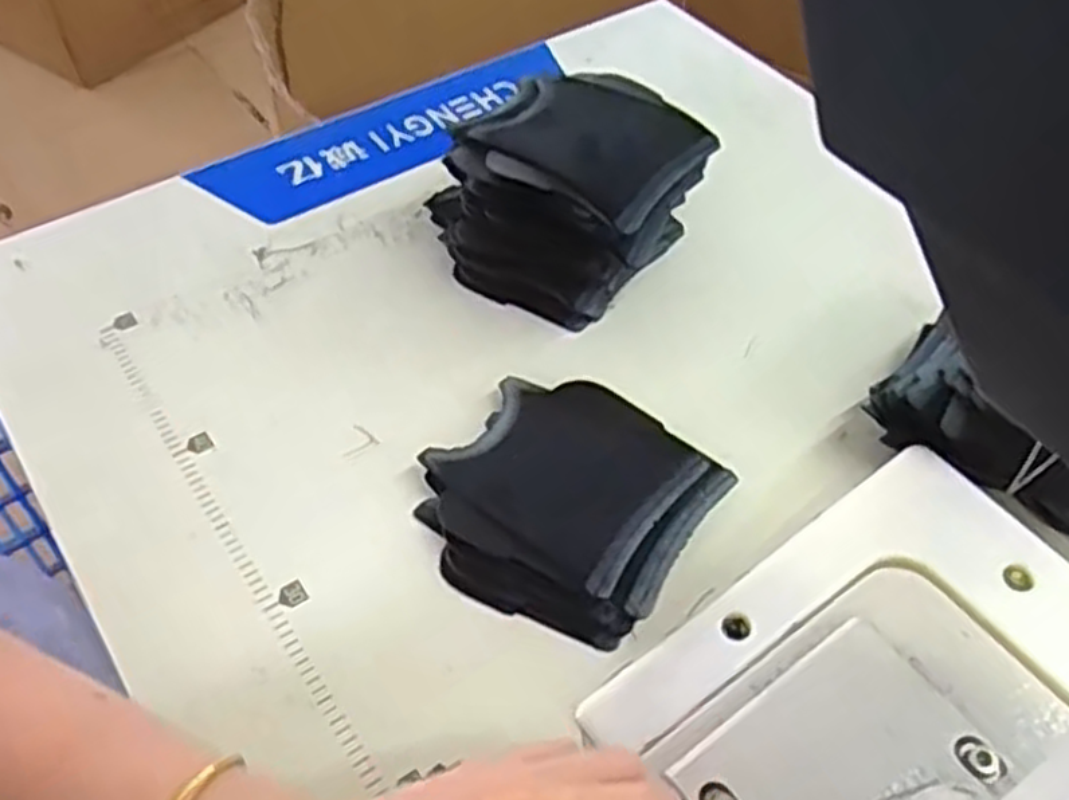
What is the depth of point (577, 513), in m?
0.43
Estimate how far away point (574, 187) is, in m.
0.49
